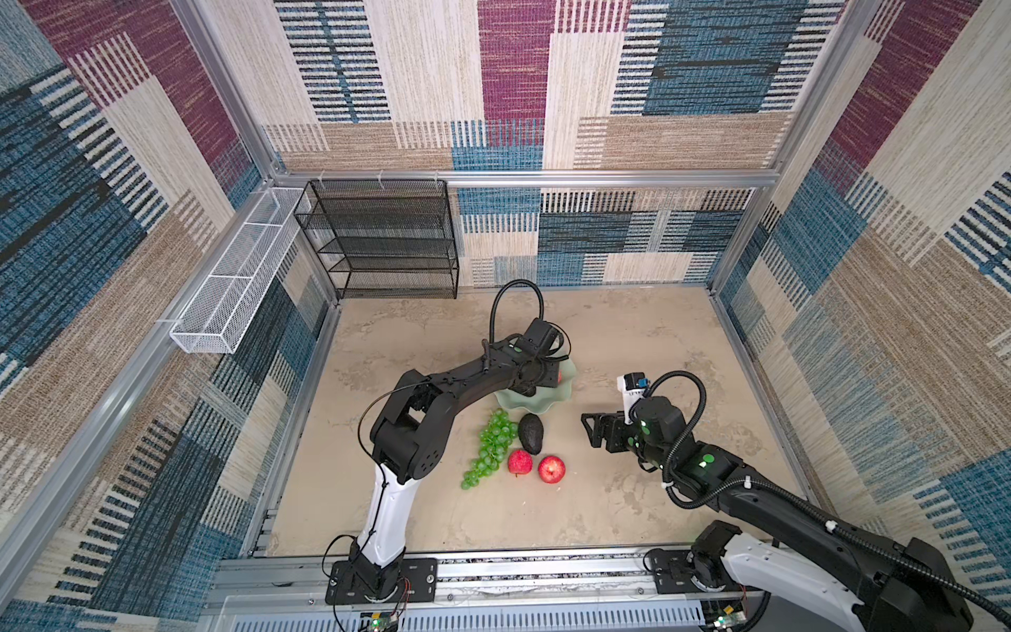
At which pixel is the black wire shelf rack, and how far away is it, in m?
(376, 239), 1.130 m
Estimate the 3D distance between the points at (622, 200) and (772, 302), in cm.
46.2
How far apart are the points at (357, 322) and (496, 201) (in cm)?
52.6
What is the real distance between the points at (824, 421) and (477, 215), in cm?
93.6
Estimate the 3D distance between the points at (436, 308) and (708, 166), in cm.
80.9
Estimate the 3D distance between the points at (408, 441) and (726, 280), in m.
1.090
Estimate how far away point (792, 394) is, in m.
0.950
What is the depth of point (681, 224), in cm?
111.3
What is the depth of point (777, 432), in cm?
97.9
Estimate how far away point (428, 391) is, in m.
0.575
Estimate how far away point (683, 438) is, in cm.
60.2
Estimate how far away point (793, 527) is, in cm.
49.0
